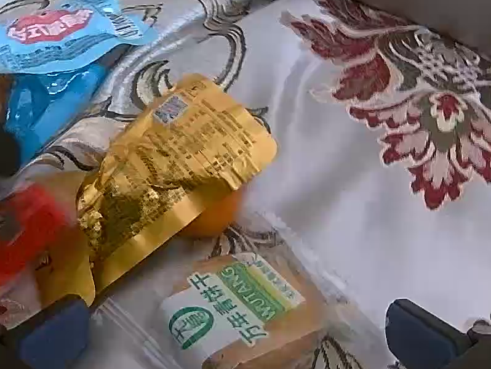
If the robot was trying to centre the glossy white floral cloth seen at 432,175, did its aim overshoot to the left?
Options: yes | no
yes
After swapping the blue pack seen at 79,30 with the gold foil pouch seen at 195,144, is the blue pack on the left or right side of the gold foil pouch, as seen by the camera?
Options: right | left
right
Turning the picture a quarter turn counterclockwise, is the blue pack then above or below the gold foil pouch?
Options: above | below
below
Which side of centre, right or left, is the only one the part of the glossy white floral cloth seen at 432,175 is absent from?
Options: right | left
left
